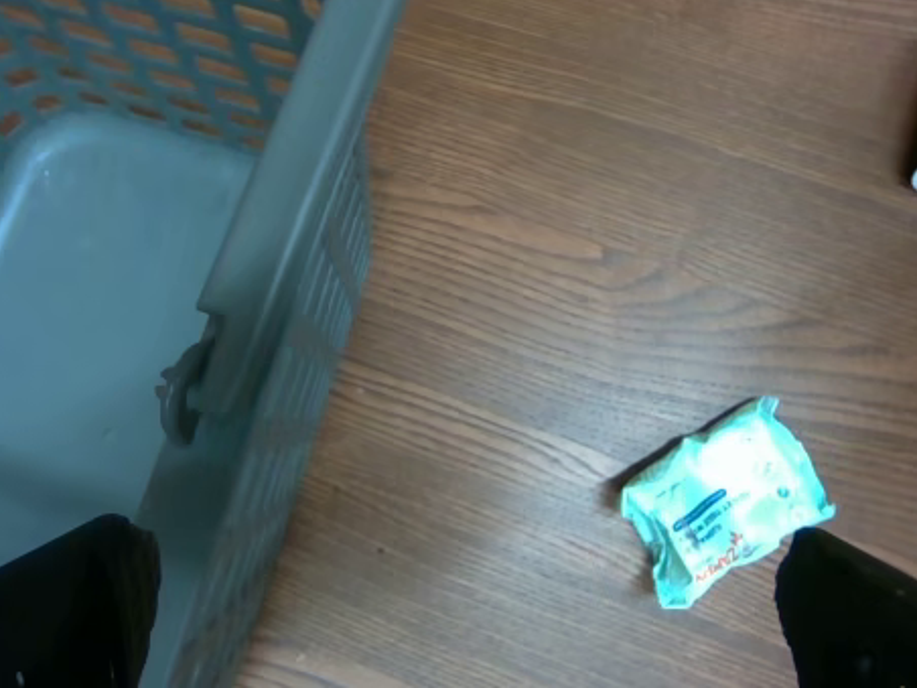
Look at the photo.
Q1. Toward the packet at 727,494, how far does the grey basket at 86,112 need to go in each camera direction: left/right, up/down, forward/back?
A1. right by 376 mm, down by 223 mm, back by 30 mm

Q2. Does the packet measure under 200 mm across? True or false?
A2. true

